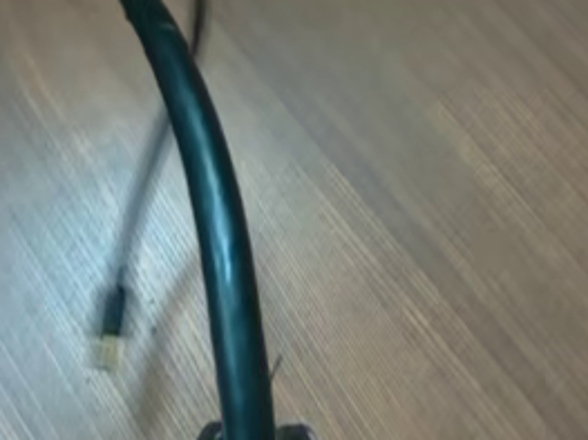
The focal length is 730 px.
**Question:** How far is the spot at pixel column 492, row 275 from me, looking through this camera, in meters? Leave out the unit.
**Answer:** 0.377

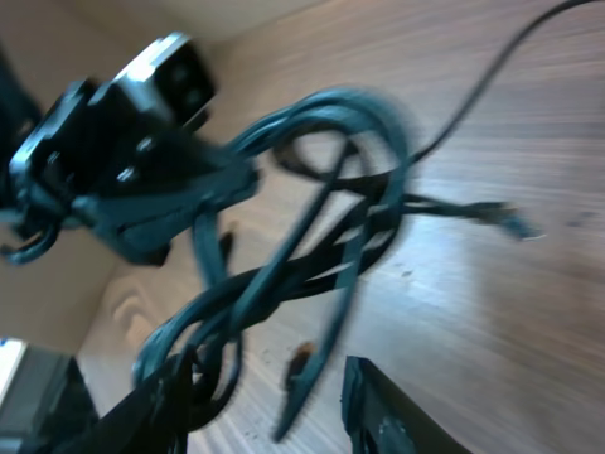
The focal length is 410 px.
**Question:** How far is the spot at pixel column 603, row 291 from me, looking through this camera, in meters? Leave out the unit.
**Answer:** 0.271

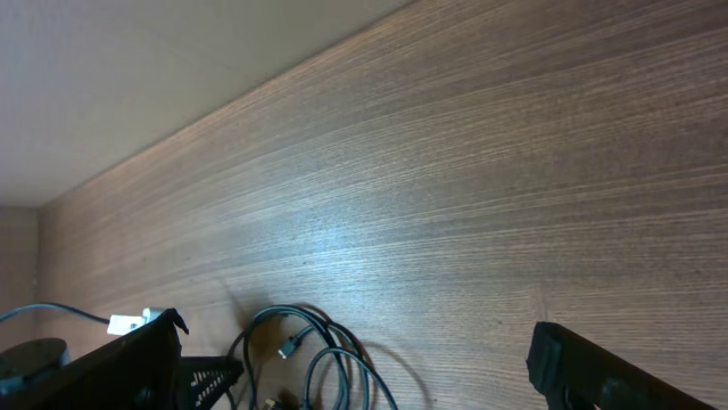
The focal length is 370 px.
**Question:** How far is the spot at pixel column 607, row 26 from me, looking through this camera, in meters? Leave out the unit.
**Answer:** 0.277

